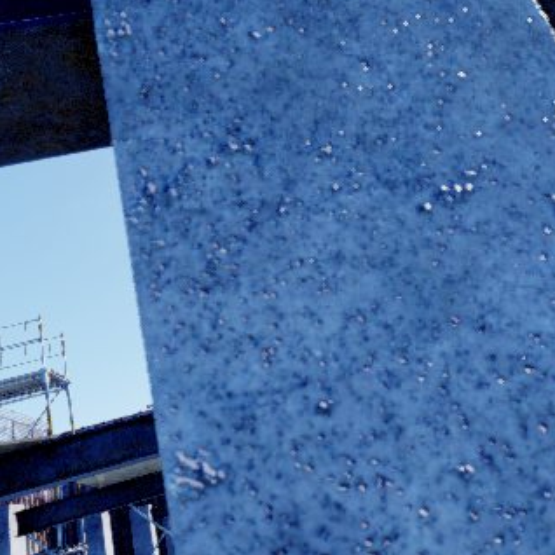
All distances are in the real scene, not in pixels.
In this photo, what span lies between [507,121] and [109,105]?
0.49 meters

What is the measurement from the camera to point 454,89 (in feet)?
2.27

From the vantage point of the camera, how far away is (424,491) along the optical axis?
520 millimetres

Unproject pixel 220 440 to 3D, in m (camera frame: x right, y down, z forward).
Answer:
(-0.05, 0.15, 0.54)

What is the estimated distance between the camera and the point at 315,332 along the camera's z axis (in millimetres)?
579

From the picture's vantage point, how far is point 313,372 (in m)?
0.56

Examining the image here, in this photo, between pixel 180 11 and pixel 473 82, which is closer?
pixel 473 82

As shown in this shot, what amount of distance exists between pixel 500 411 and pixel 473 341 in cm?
7

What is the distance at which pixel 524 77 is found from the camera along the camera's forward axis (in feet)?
2.29

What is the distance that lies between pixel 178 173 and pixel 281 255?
0.16 m

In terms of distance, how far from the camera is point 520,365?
56cm

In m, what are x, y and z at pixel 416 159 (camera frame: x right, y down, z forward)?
(0.17, -0.14, 0.65)

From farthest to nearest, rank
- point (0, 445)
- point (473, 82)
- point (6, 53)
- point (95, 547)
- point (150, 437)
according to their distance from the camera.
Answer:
point (95, 547)
point (150, 437)
point (0, 445)
point (6, 53)
point (473, 82)

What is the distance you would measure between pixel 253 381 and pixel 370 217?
0.22m

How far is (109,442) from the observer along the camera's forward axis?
5.70m

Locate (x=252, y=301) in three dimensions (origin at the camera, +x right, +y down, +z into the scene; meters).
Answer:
(-0.02, 0.02, 0.59)

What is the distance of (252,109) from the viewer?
68 centimetres

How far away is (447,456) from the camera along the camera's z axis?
1.74 ft

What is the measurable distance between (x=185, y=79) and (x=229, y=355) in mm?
358

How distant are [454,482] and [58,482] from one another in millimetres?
5720

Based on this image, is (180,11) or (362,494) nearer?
(362,494)

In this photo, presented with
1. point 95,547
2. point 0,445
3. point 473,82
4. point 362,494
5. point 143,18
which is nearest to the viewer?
point 362,494

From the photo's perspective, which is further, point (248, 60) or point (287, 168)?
point (248, 60)
